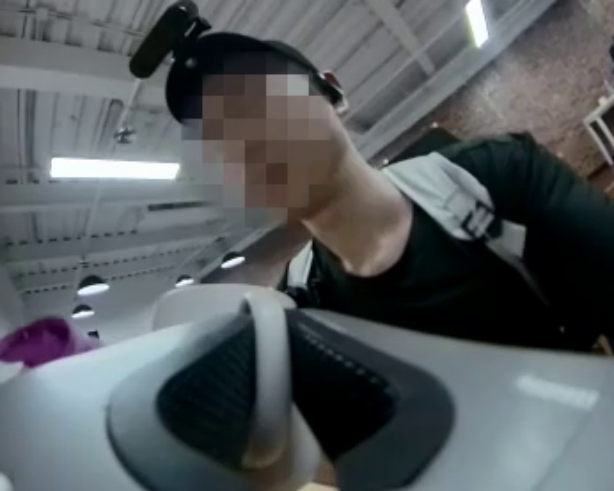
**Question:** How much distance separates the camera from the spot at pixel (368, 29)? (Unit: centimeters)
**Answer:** Around 232.0 centimeters.

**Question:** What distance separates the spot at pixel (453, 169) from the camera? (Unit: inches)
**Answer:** Depth: 10.1 inches.

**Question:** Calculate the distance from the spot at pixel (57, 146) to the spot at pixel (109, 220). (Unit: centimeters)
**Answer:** About 193.9 centimeters, straight-line.

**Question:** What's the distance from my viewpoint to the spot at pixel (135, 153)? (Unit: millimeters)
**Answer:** It's about 2490 millimeters away.

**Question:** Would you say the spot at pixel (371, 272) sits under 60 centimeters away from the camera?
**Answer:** Yes

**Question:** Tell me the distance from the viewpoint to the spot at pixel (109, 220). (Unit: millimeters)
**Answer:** About 3479 millimeters from the camera.

